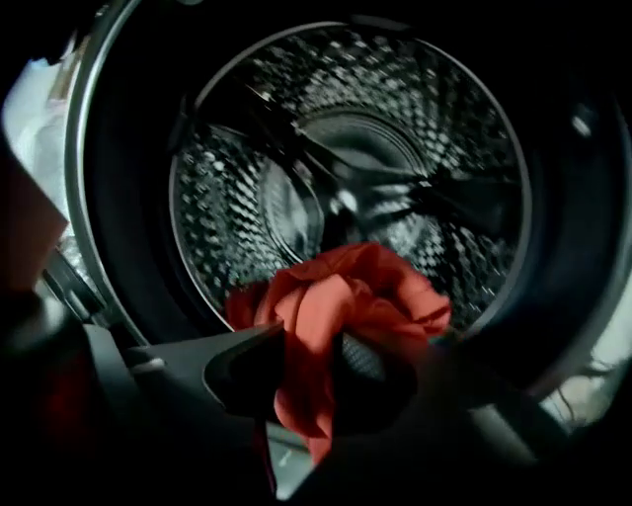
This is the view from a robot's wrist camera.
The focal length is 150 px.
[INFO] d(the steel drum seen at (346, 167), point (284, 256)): 33 centimeters
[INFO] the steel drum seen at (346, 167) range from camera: 36 centimeters
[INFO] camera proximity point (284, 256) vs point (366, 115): point (366, 115)
